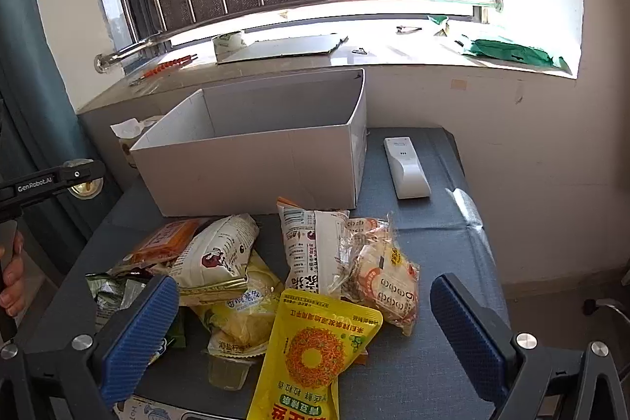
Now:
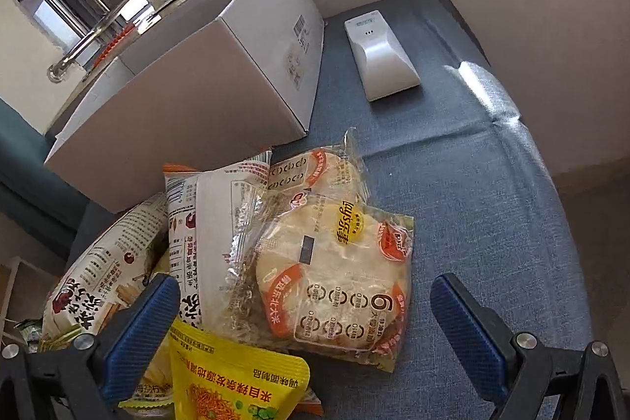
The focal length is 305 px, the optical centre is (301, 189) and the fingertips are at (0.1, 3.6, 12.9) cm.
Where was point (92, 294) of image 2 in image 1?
[228, 263]
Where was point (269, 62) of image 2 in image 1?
[354, 158]
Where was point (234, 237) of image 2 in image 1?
[340, 249]
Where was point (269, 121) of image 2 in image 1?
[340, 193]
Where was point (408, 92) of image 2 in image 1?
[422, 199]
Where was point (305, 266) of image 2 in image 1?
[381, 269]
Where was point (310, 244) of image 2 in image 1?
[382, 261]
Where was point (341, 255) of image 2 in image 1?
[393, 270]
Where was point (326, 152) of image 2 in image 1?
[376, 221]
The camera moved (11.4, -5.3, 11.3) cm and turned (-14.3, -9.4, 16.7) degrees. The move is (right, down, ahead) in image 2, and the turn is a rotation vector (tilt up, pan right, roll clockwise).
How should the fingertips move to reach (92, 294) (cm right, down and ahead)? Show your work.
Match in image 1: (228, 263)
Lens distortion: too large to triangulate
Depth ≈ 14.3 cm
Right of the camera ≈ -12.5 cm
Down from the camera ≈ 6.3 cm
From the fingertips = (right, down, depth) - fingertips = (-12.5, 6.3, 14.3) - (0.1, 3.6, 12.9) = (-12.6, 2.7, 1.4) cm
Between the fingers? no
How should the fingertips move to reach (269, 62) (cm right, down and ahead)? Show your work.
Match in image 1: (354, 158)
Lens distortion: small
Corrected for the turn = (354, 158) rotated by (14.3, 9.4, -16.7) degrees = (388, 51)
Shift in x = 388 - 269 = 119 px
Pixels from centre = 388 - 301 = 87 px
Depth = (focal length · move right - pixels from centre · move ahead) / shift = (305 · 11.4 - 87 · 11.3) / 119 = (3477 - 983.1) / 119 = 2493.9 / 119 = 21.0 cm
Right of the camera ≈ -2.4 cm
Down from the camera ≈ -9.4 cm
From the fingertips = (right, down, depth) - fingertips = (-2.4, -9.4, 21.0) - (0.1, 3.6, 12.9) = (-2.5, -13.0, 8.1) cm
Between the fingers? no
